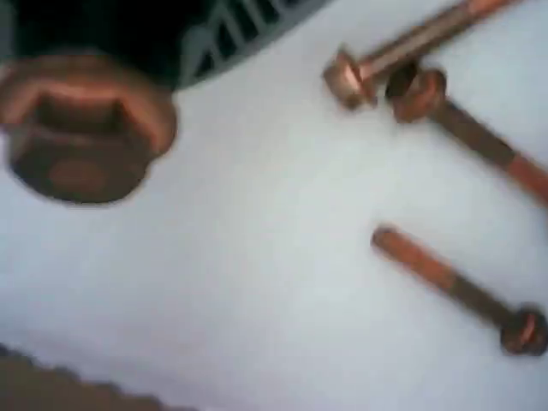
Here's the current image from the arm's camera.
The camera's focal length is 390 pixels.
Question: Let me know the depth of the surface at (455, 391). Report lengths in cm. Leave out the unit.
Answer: 21.9

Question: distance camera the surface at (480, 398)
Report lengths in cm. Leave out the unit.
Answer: 21.6

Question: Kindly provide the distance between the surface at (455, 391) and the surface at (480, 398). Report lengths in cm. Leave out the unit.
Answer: 1.3

